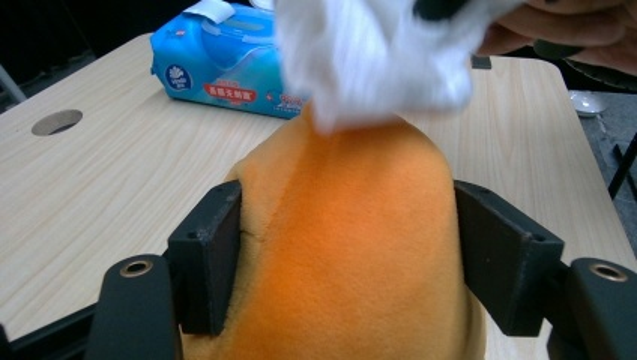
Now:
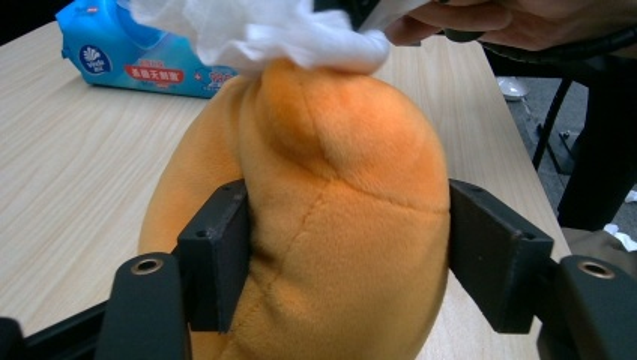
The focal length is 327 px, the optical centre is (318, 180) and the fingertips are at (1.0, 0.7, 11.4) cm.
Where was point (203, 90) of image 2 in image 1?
[272, 109]
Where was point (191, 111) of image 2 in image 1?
[259, 129]
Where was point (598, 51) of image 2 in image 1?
out of view
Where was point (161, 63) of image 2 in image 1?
[236, 84]
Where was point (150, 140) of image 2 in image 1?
[223, 155]
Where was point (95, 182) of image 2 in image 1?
[175, 193]
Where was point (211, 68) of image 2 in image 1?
[282, 91]
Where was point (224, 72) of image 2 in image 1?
[295, 95]
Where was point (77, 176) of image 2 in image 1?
[160, 186]
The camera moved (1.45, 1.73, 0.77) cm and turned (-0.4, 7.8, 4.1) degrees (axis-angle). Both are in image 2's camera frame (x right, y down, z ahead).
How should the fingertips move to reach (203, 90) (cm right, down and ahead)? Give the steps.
Match in image 1: (272, 109)
Lens distortion: small
Without the rotation = (272, 109) rotated by (0.4, -7.8, -4.1) degrees = (220, 110)
Disparity in y = 110 - 90 = 20 px
Pixels from centre = 110 - 180 = -70 px
Depth = (focal length · move down - pixels from centre · move ahead) / disparity = (327 · 1.73 - (-70) · 0.77) / 20 = (565.71 - (-53.9)) / 20 = 619.61 / 20 = 31.0 cm
Right of the camera = (x - centre x) · depth / focal length = (203 - 318) · 31.0 / 327 = -10.9 cm
Down from the camera = (y - centre y) · depth / focal length = (90 - 180) · 31.0 / 327 = -8.5 cm
From the fingertips = (right, down, depth) - fingertips = (-10.9, -8.5, 31.0) - (1.0, 0.7, 11.4) = (-11.9, -9.2, 19.6) cm
If I closed now, would that point be between the fingertips? no
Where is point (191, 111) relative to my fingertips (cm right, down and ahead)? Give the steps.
Match in image 1: (259, 129)
Lens distortion: small
Without the rotation = (259, 129) rotated by (0.4, -7.8, -4.1) degrees = (208, 131)
Disparity in y = 131 - 111 = 20 px
Pixels from centre = 131 - 180 = -49 px
Depth = (focal length · move down - pixels from centre · move ahead) / disparity = (327 · 1.73 - (-49) · 0.77) / 20 = (565.71 - (-37.73)) / 20 = 603.44 / 20 = 30.2 cm
Right of the camera = (x - centre x) · depth / focal length = (191 - 318) · 30.2 / 327 = -11.7 cm
Down from the camera = (y - centre y) · depth / focal length = (111 - 180) · 30.2 / 327 = -6.4 cm
From the fingertips = (right, down, depth) - fingertips = (-11.7, -6.4, 30.2) - (1.0, 0.7, 11.4) = (-12.7, -7.1, 18.8) cm
If I closed now, would that point be between the fingertips? no
